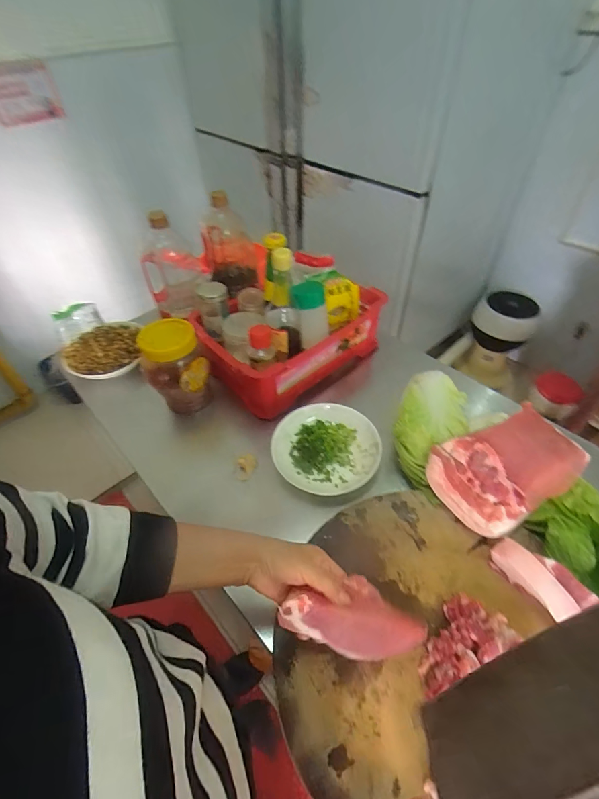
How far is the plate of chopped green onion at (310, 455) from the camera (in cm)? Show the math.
Opposite edges: (270, 449), (382, 449)
Physical size ≈ 19.2 cm
Apparent size = 382 − 270 = 112 px
Focal length ≈ 380 px
Distance = focal length × physical size ÷ apparent size = 380 × 19.2 ÷ 112 = 65.1 cm
